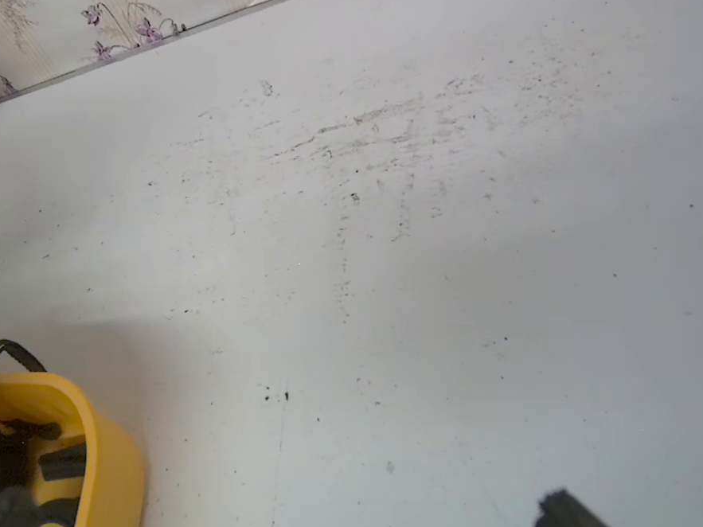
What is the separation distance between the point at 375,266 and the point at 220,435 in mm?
127

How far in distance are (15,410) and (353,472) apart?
7.68 inches

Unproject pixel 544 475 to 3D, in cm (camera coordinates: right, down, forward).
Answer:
(8.3, 8.7, 26.4)

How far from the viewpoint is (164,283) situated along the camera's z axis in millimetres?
354

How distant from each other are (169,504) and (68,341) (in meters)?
0.13

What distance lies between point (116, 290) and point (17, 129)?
0.24 meters

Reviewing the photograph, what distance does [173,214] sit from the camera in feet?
1.25

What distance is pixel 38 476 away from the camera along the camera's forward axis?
0.30 meters

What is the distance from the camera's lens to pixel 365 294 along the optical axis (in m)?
0.32

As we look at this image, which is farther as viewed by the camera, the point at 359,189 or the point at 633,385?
the point at 359,189

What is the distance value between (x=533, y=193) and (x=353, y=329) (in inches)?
4.99

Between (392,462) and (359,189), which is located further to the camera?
(359,189)

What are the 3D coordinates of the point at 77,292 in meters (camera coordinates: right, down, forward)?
(-0.200, 0.020, 0.367)

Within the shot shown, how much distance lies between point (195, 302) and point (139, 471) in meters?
0.10

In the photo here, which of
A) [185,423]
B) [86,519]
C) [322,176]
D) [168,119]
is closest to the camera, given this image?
[86,519]

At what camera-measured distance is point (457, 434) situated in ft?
0.91

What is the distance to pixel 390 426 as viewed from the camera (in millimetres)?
285

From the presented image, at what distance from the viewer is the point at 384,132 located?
36.9 centimetres

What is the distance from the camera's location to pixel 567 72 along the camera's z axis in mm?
358

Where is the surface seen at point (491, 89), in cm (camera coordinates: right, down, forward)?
(9.0, -10.9, 36.5)

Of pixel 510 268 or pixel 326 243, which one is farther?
pixel 326 243

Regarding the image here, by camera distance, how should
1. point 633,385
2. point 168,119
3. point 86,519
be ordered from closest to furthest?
1. point 86,519
2. point 633,385
3. point 168,119

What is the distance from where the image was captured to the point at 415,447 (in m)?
0.28
